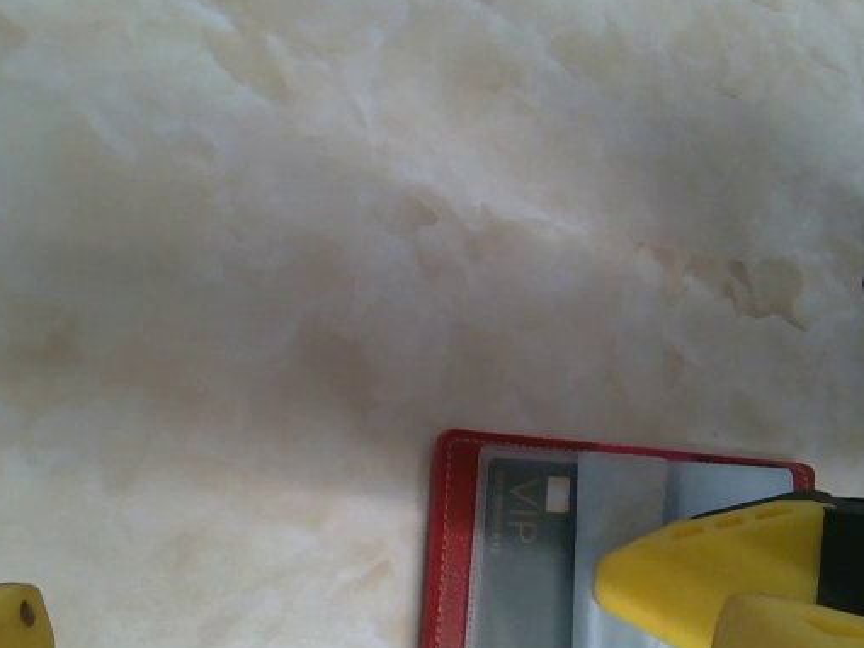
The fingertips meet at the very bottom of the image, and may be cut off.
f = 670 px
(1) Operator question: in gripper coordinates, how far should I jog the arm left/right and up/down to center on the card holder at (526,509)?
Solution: It's 2 in right and 2 in down in the gripper's frame.
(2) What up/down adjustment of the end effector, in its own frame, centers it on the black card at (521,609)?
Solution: In the gripper frame, the vertical correction needed to align with the black card at (521,609) is 3 in down.
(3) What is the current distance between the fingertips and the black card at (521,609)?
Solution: About 5 in from the black card at (521,609).
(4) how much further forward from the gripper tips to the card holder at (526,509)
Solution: The card holder at (526,509) is 4 in ahead.
